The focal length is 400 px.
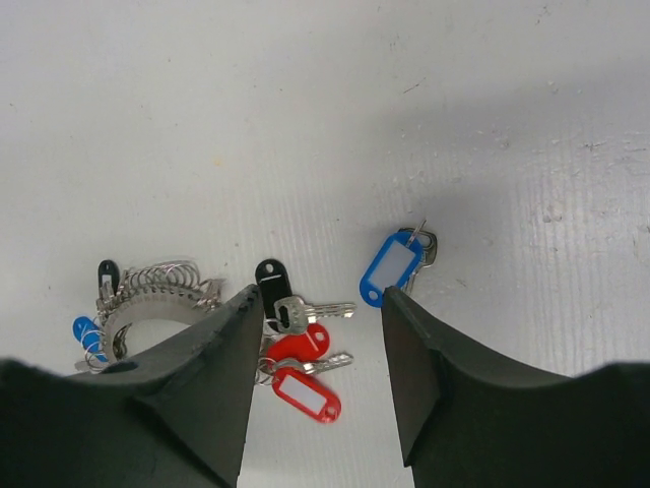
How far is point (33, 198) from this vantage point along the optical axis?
0.336 m

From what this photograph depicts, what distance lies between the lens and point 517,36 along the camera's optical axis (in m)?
0.187

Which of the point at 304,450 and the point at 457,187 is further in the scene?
the point at 304,450

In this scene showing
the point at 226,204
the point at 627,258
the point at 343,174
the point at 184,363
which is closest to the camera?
the point at 184,363

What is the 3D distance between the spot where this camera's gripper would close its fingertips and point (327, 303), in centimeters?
9.6

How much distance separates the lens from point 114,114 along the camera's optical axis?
0.947ft

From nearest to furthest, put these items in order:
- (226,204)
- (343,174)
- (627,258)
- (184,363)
(184,363) → (627,258) → (343,174) → (226,204)

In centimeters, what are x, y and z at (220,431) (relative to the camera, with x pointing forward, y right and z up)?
(8.9, -2.4, -4.2)

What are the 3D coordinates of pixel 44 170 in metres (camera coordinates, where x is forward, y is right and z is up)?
(0.326, -0.235, 0.064)

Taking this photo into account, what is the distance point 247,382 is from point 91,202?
26.1 cm

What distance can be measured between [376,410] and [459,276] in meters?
0.098

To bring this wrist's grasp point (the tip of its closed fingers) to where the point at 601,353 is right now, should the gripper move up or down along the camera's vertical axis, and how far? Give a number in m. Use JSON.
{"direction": "down", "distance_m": 0.034}

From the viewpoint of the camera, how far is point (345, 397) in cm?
24.8

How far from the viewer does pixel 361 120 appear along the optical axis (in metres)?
0.221

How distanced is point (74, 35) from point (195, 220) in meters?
0.172

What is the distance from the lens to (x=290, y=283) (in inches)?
9.91

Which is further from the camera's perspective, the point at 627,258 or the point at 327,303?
the point at 327,303

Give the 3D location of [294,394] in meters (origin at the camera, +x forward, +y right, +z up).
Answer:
(0.260, -0.021, -0.097)

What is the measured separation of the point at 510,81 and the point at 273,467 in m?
0.281

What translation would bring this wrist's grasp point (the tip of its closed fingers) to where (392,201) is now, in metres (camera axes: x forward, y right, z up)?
(0.071, 0.038, 0.043)

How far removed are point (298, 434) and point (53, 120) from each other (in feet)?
1.007

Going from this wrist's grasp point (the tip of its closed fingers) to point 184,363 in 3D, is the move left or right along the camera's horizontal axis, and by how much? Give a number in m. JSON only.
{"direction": "left", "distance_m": 0.026}

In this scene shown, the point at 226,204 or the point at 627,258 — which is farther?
the point at 226,204

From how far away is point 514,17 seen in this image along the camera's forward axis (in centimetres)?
18.7

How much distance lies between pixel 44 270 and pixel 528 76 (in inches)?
15.42

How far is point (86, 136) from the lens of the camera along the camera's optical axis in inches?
11.90

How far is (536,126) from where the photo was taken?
18.9 cm
